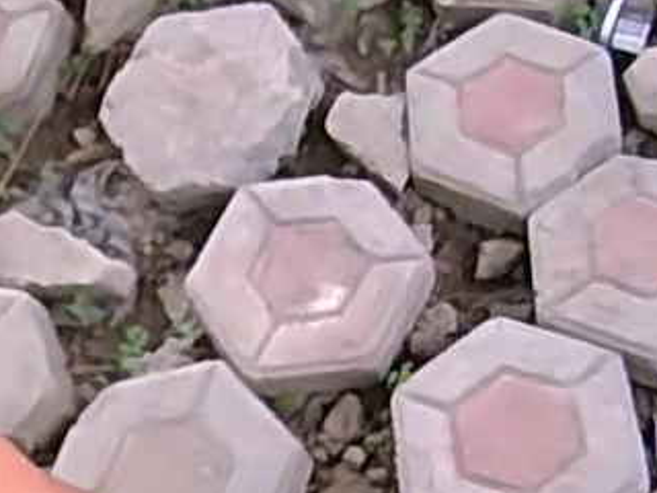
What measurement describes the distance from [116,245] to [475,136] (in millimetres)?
360

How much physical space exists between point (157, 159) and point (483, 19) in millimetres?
351

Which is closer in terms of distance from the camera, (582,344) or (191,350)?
(582,344)

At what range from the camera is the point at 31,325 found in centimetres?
118.0

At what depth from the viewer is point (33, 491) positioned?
444 millimetres

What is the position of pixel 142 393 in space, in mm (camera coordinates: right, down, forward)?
(-156, 125, 1078)

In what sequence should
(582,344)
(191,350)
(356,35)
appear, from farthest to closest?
(356,35) → (191,350) → (582,344)

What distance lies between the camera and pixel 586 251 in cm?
109.8

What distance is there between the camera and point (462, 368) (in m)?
1.054

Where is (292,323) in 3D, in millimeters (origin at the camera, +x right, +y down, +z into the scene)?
(-31, 68, 1113)

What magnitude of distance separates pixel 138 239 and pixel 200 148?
10.8cm

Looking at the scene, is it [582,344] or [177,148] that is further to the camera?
[177,148]

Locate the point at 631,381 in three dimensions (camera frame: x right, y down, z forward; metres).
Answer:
(0.261, 0.116, 1.050)

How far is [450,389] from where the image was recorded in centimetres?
104.4

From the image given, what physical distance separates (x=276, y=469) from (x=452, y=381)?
0.165 m

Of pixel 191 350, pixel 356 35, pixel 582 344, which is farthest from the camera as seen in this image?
pixel 356 35

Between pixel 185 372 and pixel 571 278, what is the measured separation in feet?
1.135

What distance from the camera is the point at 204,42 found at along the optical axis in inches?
50.57

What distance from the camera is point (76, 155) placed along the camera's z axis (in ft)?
4.269

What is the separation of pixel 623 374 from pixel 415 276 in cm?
21.6

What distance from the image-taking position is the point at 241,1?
4.292 feet

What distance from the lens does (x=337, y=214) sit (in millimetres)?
1165
